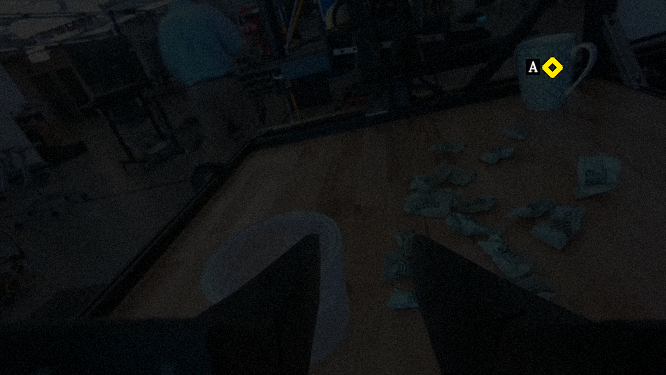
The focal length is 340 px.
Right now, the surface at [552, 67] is 17.5 in from the gripper tips.
